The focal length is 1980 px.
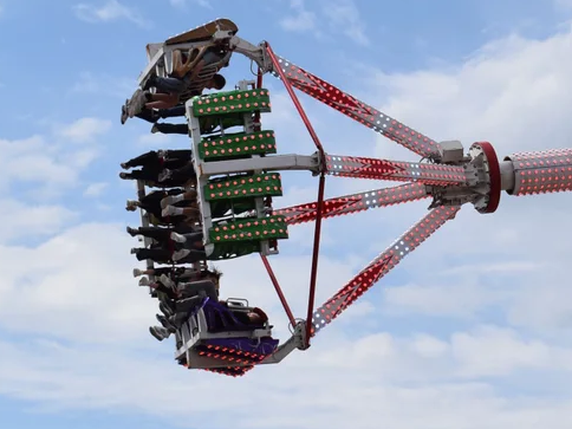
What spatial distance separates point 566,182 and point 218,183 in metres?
6.69

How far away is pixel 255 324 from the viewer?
3438 centimetres

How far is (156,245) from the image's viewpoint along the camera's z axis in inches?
1401

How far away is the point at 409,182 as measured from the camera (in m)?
35.4

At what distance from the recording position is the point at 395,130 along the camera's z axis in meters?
35.2

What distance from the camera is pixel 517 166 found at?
35.6 meters

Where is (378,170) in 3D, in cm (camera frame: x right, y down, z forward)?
(162, -76, 3441)

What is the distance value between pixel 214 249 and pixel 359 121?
3662 mm

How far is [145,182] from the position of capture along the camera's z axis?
1407 inches

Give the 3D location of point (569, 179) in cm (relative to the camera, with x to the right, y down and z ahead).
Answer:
(519, -65, 3607)

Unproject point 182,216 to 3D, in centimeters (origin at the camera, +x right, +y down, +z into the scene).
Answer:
(-183, 4, 3505)

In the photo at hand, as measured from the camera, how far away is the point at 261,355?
34.4 metres

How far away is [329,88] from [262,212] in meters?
2.70

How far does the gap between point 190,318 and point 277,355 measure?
66.6 inches

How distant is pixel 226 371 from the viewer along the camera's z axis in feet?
115

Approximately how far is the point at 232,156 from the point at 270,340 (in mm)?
3284

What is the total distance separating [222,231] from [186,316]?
2192 millimetres

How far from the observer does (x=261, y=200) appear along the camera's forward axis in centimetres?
3374
